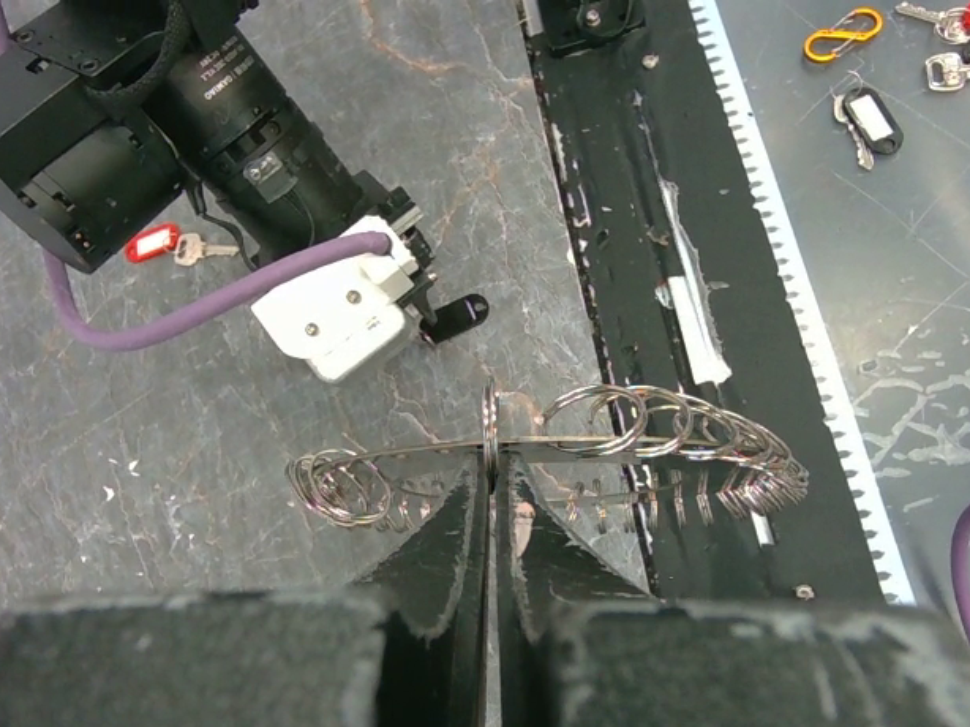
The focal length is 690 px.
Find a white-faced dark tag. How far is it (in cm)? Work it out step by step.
Position in the image: (866, 109)
Opposite edges: (851, 89), (893, 152)
Apparent size = sqrt((893 - 851)**2 + (152 - 89)**2) = 76 px
True size ~ 4.8 cm
Depth = focal length * true size / apparent size = 690 * 4.8 / 76 = 43.6 cm
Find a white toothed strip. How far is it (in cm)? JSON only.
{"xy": [893, 580], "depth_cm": 35.4}
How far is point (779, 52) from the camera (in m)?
0.446
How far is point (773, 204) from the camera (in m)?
0.420
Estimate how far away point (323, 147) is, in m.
0.307
